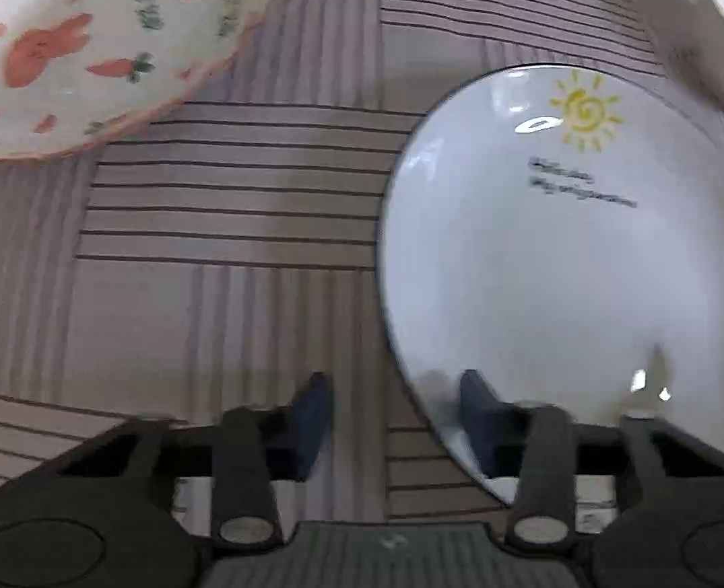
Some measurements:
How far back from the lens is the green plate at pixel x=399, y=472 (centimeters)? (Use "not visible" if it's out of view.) not visible
What is the distance between the camera and the rabbit-and-carrot dish at pixel x=102, y=21 (centimeters)? (Use "not visible" if it's out of view.) 20.3 cm
Tell me how far into the scene the point at x=349, y=198 sits, measured from the camera. Use centimeters. 20.0 cm
Give the pixel coordinates of the white sun plate. (Use "not visible" if it's out of view.) x=574, y=270
Is a striped cloth visible? Reply YES or NO. YES
I need to know which is nearer the camera, the point at x=645, y=79 or the point at x=382, y=431. the point at x=382, y=431
